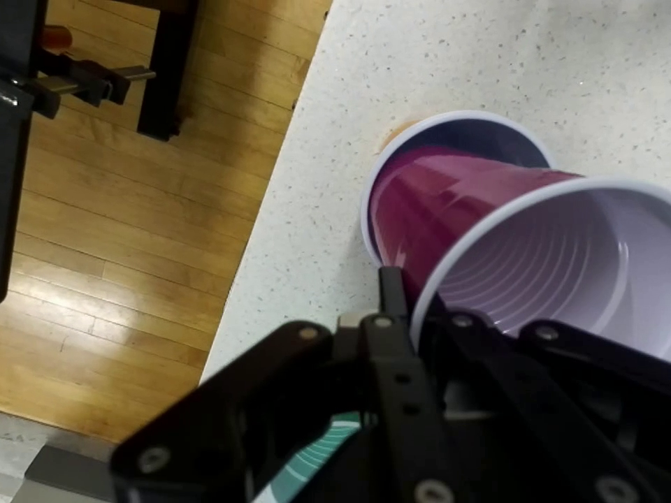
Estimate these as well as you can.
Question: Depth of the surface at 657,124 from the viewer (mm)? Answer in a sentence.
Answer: The surface at 657,124 is at a depth of 359 mm.

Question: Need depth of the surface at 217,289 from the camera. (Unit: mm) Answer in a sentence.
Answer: The camera's distance to the surface at 217,289 comes out to 1275 mm.

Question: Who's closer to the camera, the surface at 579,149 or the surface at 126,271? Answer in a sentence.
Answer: Of the surface at 579,149 and the surface at 126,271, nearest the camera position is the surface at 579,149.

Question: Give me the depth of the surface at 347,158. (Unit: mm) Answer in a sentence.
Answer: The surface at 347,158 has a depth from the camera of 355 mm.

